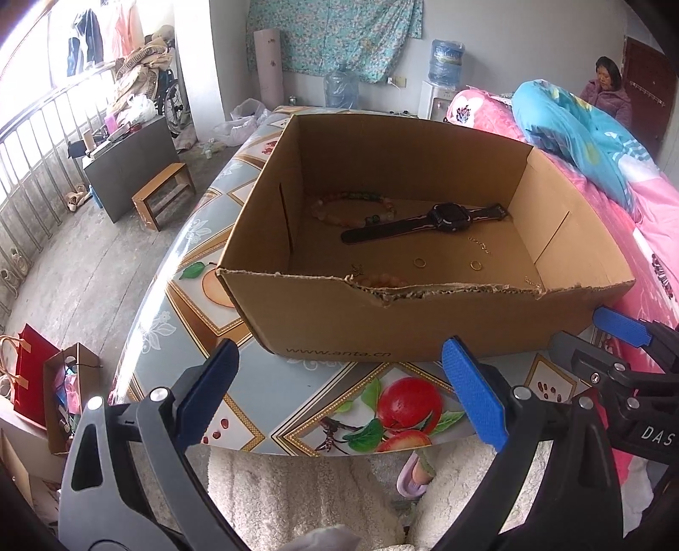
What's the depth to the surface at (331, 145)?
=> 27.4 cm from the camera.
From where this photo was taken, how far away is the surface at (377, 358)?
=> 18.9 cm or so.
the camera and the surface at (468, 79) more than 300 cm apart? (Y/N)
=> N
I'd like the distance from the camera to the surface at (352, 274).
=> 25.3 cm or so.
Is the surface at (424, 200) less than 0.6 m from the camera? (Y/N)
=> Y
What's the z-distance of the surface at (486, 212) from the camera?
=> I'd estimate 30.9 cm.
